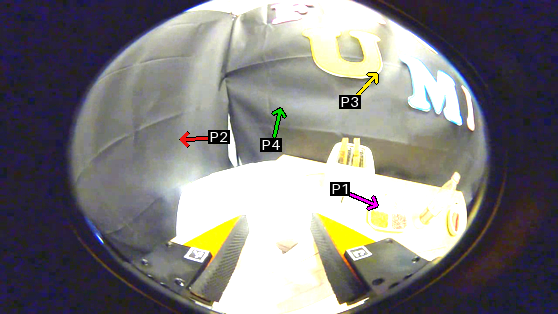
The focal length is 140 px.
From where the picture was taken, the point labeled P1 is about 37.2 cm away.
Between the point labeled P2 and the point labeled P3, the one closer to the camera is the point labeled P3.
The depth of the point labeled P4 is 63.8 cm.
